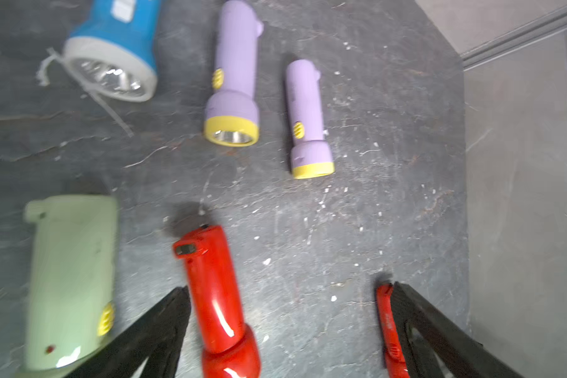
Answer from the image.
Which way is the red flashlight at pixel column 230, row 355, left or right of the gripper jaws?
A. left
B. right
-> A
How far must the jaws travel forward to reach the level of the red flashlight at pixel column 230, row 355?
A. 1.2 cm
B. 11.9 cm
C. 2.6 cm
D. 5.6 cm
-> C
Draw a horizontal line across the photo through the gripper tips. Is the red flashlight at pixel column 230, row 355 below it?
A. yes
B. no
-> A
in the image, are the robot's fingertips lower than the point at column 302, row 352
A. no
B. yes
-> A
